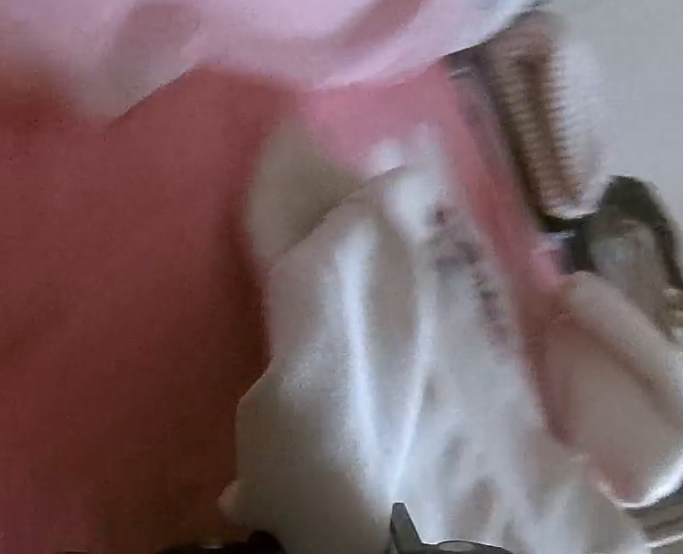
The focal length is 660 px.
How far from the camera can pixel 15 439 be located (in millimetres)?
127

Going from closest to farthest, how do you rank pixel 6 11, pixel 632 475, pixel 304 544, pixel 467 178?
pixel 304 544 < pixel 6 11 < pixel 632 475 < pixel 467 178

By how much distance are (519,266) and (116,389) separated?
0.524 meters

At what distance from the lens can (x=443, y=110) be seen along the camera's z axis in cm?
58.0

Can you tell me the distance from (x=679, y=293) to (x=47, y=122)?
85.5 centimetres

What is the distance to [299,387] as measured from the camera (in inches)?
5.39

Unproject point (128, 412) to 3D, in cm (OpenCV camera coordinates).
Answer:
(-5.4, 3.3, 15.8)

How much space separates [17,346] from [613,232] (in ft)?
2.649

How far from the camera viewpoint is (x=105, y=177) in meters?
0.182

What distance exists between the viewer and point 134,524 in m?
0.144

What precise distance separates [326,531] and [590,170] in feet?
2.281

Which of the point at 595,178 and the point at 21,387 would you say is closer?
the point at 21,387

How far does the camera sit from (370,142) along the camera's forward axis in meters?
0.385

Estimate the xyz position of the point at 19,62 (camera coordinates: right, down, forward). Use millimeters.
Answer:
(-84, -59, 155)

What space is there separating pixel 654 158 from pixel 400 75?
4.543 ft

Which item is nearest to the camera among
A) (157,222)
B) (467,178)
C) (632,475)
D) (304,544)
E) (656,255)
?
(304,544)

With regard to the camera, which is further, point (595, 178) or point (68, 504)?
point (595, 178)

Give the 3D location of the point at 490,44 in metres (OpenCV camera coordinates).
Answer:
(0.161, -0.257, 0.679)

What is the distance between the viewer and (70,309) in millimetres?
155

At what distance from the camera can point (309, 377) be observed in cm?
13.9

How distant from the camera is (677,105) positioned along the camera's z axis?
5.000ft

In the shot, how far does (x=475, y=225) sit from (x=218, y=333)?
0.378 m

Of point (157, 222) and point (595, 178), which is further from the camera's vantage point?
point (595, 178)
